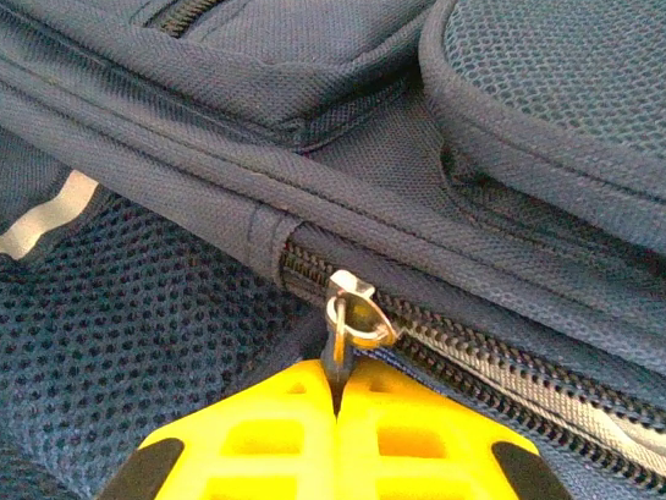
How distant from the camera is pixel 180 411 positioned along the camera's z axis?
111 millimetres

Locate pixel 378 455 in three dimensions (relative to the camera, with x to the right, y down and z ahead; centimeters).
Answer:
(0.6, 2.6, 6.2)

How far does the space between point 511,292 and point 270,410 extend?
0.146 ft

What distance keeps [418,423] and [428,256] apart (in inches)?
1.14

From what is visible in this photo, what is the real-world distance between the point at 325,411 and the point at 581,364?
1.74 inches

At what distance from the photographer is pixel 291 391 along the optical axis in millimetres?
80

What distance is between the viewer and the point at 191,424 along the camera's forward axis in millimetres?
68

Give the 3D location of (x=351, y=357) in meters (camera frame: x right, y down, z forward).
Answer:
(0.003, 0.019, 0.086)

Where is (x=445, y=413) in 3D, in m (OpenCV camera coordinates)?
(0.017, 0.024, 0.071)

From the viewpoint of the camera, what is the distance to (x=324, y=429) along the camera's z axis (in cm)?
6.7

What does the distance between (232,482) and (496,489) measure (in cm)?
3.1

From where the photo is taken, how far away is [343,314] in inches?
3.34

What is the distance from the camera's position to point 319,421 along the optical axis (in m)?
0.069

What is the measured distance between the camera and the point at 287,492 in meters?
0.057

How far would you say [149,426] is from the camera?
10.9cm

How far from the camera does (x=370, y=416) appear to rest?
71 millimetres
